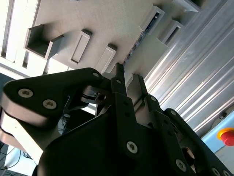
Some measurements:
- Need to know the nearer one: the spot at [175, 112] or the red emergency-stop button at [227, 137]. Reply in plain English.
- In the depth comparison of the spot at [175, 112] and the red emergency-stop button at [227, 137], the closer one is the spot at [175, 112].
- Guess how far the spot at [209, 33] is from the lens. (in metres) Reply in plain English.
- The distance between the lens and the spot at [209, 33] is 0.234 metres.
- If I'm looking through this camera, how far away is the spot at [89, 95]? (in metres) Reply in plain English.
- Along the camera's viewing axis, the spot at [89, 95] is 0.111 metres out.
